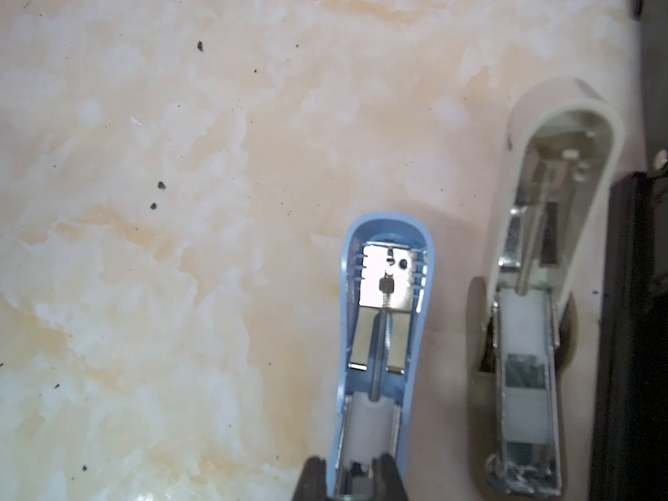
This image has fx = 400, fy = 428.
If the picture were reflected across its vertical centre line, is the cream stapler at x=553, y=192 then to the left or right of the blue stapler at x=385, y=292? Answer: left
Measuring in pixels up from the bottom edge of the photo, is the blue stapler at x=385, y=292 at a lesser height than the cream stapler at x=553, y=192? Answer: yes
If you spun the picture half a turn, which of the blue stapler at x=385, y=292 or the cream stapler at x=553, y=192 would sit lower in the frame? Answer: the cream stapler
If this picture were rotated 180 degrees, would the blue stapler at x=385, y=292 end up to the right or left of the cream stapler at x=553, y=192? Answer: right
